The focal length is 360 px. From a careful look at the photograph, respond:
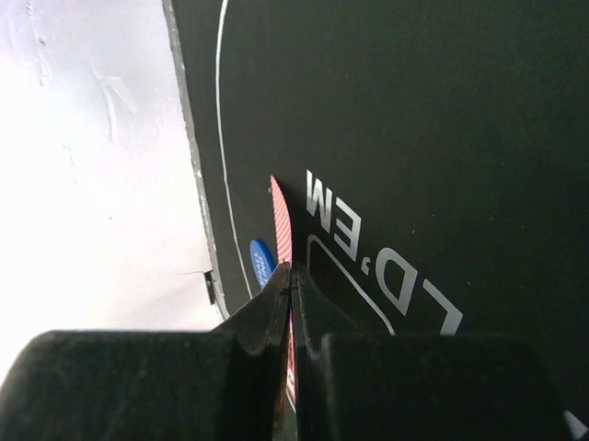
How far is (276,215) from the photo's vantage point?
0.21 m

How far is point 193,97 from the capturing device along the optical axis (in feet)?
1.16

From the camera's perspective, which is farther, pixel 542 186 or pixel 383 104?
pixel 383 104

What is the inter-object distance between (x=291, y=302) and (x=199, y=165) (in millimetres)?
356

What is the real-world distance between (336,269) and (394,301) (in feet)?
0.13

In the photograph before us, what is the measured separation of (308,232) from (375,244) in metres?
0.06

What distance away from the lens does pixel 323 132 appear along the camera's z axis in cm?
14.0

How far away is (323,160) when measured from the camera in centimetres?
14.6

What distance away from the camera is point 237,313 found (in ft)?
0.30

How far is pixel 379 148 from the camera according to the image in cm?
11.0

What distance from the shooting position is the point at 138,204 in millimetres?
539

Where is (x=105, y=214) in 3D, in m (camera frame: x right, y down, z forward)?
(-0.277, -0.014, 0.525)

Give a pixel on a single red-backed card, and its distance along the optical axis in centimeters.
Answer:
[281,225], 20.6 centimeters

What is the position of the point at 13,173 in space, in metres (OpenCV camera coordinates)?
(-0.349, -0.063, 0.442)

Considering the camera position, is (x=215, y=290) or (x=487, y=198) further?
(x=215, y=290)

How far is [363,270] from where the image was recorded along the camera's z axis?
140 mm

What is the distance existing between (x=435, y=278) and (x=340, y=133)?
0.06 m

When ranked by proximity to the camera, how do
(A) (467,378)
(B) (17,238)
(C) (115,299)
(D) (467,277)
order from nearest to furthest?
(A) (467,378)
(D) (467,277)
(B) (17,238)
(C) (115,299)
